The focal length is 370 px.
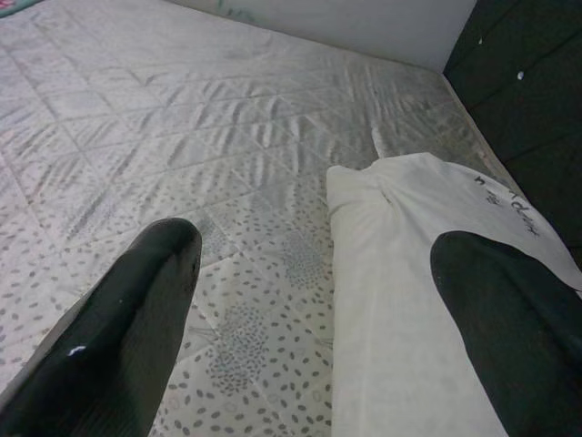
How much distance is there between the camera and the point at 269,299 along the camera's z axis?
0.481 metres

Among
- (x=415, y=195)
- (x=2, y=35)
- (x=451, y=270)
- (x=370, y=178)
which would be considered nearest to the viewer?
(x=451, y=270)

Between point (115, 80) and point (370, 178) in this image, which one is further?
point (115, 80)

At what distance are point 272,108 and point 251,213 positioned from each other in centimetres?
36.1

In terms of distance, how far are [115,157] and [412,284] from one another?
507 mm

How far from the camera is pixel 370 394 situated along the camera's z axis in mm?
298

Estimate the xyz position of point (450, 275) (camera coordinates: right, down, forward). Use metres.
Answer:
(0.039, 0.014, 0.095)

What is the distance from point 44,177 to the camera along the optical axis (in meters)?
0.539

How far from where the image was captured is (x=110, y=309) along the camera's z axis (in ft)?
0.205

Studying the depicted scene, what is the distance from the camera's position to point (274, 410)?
0.384m

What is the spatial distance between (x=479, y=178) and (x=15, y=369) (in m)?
0.609

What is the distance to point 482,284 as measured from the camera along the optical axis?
0.268 feet

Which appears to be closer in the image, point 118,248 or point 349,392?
point 349,392

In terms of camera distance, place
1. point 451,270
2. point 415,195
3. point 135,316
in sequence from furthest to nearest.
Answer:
1. point 415,195
2. point 451,270
3. point 135,316

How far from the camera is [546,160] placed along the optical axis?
0.787 metres

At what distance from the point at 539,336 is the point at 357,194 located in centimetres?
45.8

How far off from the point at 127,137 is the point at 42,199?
0.627 feet

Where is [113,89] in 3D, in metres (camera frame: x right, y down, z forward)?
(-0.378, -0.265, 0.755)

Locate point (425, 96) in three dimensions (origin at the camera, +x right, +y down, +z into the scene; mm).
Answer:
(383, -374, 1128)

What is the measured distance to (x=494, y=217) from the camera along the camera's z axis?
0.463m

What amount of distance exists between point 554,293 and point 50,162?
663mm

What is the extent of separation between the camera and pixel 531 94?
0.867 m

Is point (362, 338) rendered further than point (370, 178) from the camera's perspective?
No
